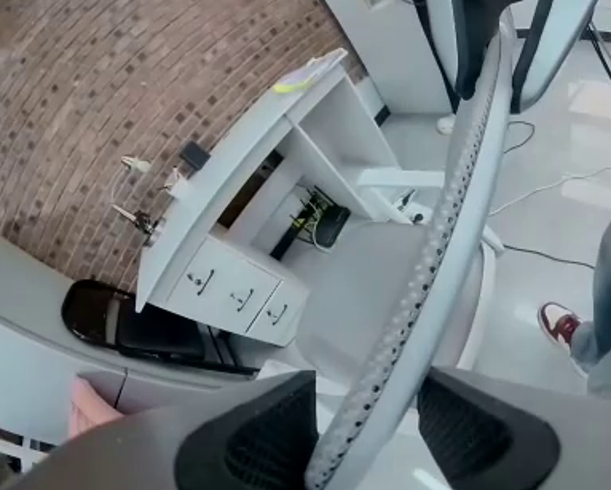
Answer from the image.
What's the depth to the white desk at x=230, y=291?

approximately 95.4 centimeters

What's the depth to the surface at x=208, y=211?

approximately 80.3 centimeters

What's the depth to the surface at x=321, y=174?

approximately 115.5 centimeters

